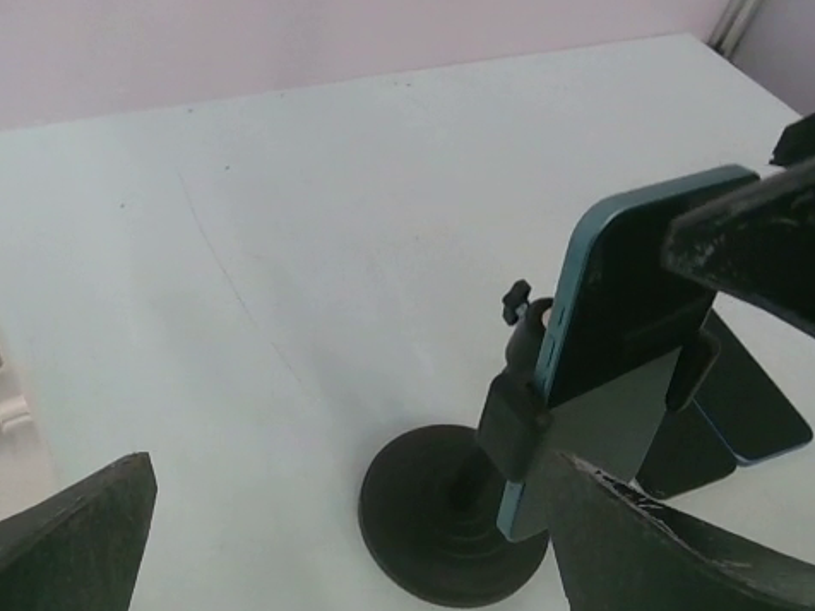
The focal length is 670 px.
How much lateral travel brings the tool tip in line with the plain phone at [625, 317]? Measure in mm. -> Something like 85 mm right.
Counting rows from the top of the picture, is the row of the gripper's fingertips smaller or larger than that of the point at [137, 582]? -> The row number is smaller for the gripper's fingertips.
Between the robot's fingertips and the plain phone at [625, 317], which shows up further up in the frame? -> The plain phone at [625, 317] is further up in the frame.
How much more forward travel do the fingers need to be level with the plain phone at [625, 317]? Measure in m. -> Approx. 0.062 m.
